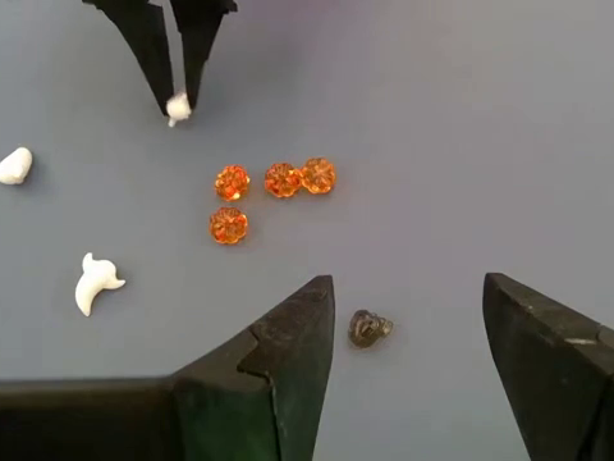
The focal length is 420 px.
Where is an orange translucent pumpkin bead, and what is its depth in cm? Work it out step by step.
Position in the image: (229, 219)
Edges: (210, 226), (247, 226)
Size in the image = 247 - 210 = 37 px
Physical size ≈ 2.2 cm
Depth = focal length × physical size / size in the image = 420 × 2.2 / 37 = 25.0 cm
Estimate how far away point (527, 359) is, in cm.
8.2
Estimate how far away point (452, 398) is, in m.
0.23
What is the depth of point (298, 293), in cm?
9.5
